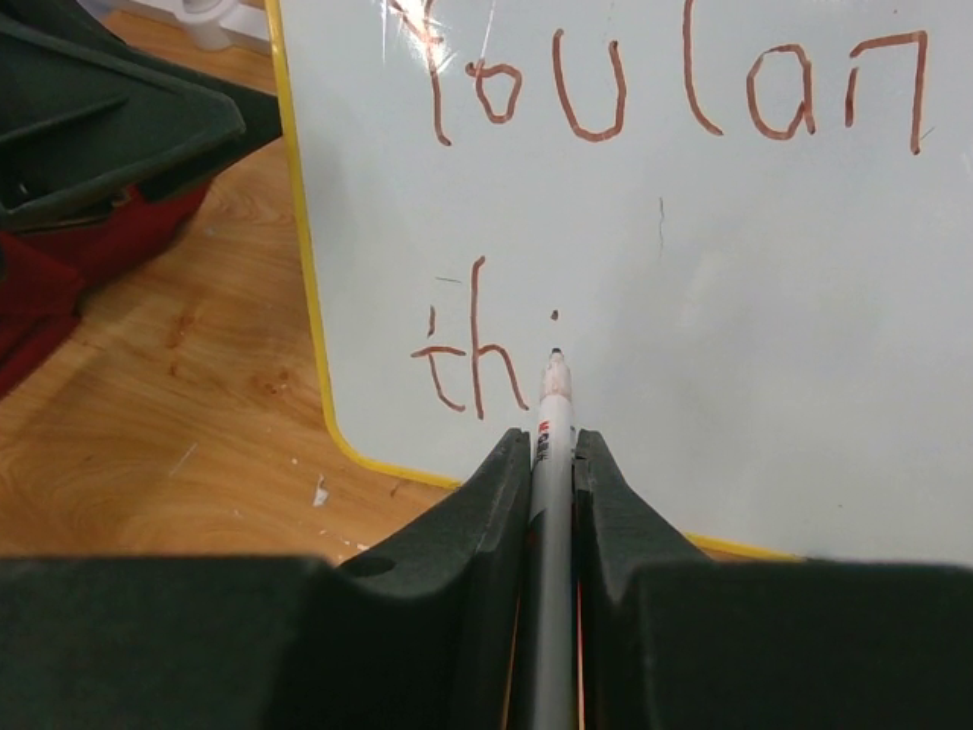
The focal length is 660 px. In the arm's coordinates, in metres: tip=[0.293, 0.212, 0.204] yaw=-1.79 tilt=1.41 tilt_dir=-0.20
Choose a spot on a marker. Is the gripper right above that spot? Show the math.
Marker: at (546, 692)
Spot straight below the gripper: (622, 605)
Gap right in the picture: about 0.007 m, ignoring height (the point only appears left of the landing spot because of the viewpoint)
Gap up in the picture: about -0.054 m
Picture right, in the arm's axes = (cos(yaw), sin(yaw)) = (cos(-1.79), sin(-1.79)) = (-0.217, -0.976)
Picture up, in the arm's axes = (-sin(yaw), cos(yaw)) = (0.976, -0.217)
Move = gap right * picture right + gap up * picture up = 0.007 * (-0.217, -0.976) + (-0.054) * (0.976, -0.217) = (-0.054, 0.005) m
New position = tip + move = (0.293, 0.212) + (-0.054, 0.005) = (0.239, 0.217) m
Length of the move = sqrt((-0.054)^2 + 0.005^2) = 0.054 m
Lined up (within 0.02 m)? 0.054 >= 0.02, so no
